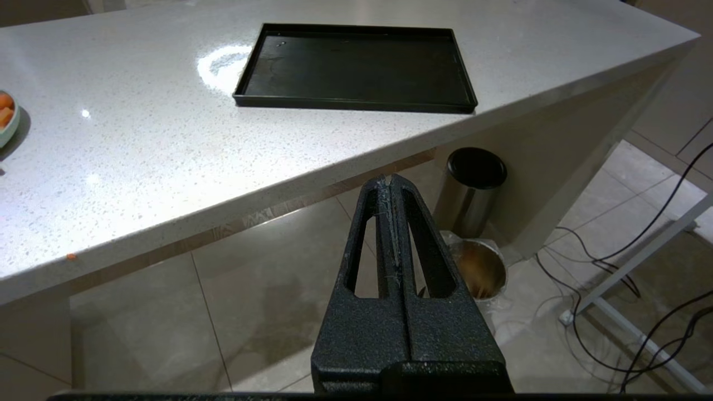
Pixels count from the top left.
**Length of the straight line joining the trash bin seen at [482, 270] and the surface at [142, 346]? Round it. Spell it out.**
one hundred eight centimetres

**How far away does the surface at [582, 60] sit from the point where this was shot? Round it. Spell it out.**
sixty-eight centimetres

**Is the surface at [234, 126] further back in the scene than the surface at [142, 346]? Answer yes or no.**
no

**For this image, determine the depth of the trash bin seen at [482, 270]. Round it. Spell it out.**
one hundred eleven centimetres

